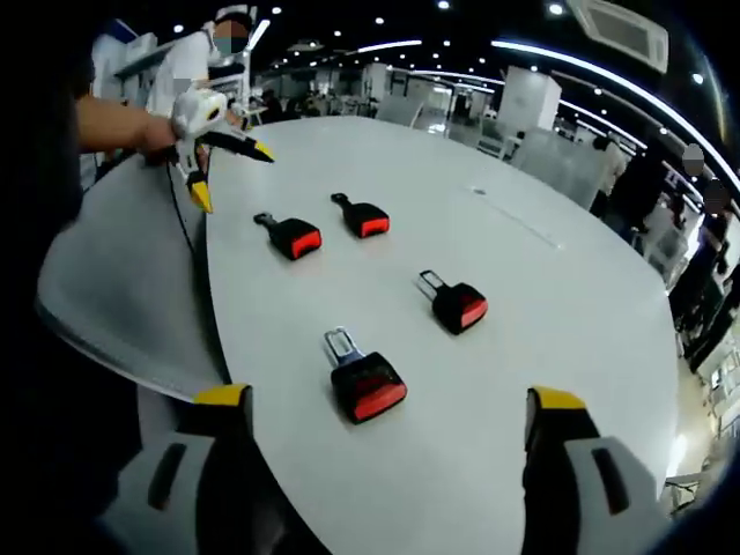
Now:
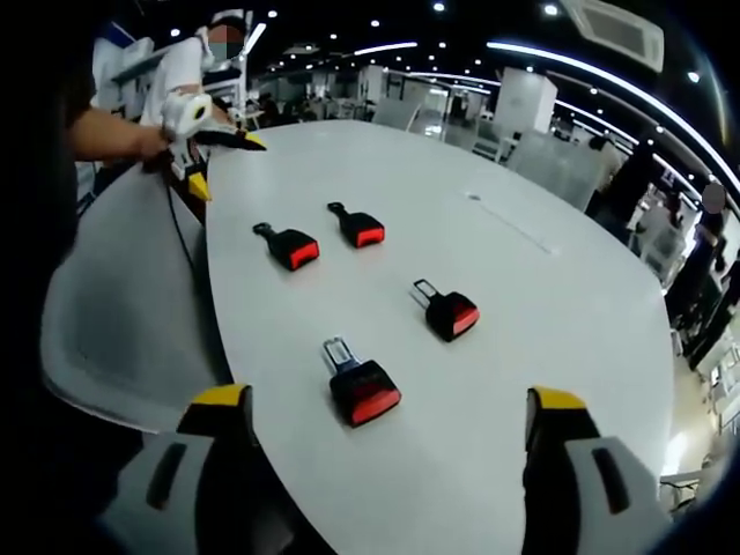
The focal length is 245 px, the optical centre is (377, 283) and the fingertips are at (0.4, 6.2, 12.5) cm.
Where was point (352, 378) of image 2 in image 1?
[354, 371]
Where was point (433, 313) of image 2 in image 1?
[439, 305]
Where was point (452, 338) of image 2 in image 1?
[460, 331]
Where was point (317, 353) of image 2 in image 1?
[318, 344]
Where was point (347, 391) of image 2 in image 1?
[349, 386]
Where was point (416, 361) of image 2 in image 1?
[422, 354]
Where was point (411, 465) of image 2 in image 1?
[416, 464]
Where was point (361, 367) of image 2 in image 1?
[364, 359]
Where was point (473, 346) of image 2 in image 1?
[481, 339]
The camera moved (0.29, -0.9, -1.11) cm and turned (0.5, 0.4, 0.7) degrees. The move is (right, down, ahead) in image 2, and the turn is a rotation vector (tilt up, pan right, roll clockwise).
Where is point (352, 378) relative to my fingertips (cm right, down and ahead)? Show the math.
Same point in image 1: (354, 371)
Lens distortion: small
Without the rotation = (354, 371) rotated by (-0.5, -0.4, -0.7) degrees = (353, 374)
Parallax in y = 374 - 378 = -4 px, too small to triangulate
Depth by eye ~ 19.4 cm
Right of the camera ~ -2.1 cm
Down from the camera ~ 8.0 cm
Offset = (right, down, depth) - fingertips = (-2.1, 8.0, 19.4) - (0.4, 6.2, 12.5) = (-2.5, 1.8, 6.9) cm
Between the fingers? no
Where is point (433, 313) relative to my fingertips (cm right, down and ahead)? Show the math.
Same point in image 1: (439, 305)
Lens distortion: small
Without the rotation = (439, 305) rotated by (-0.5, -0.4, -0.7) degrees = (438, 306)
Parallax in y = 306 - 313 = -7 px, too small to triangulate
Depth by eye ~ 26.5 cm
Right of the camera ~ 6.1 cm
Down from the camera ~ 3.4 cm
Offset = (right, down, depth) - fingertips = (6.1, 3.4, 26.5) - (0.4, 6.2, 12.5) = (5.7, -2.8, 14.0) cm
Between the fingers? no
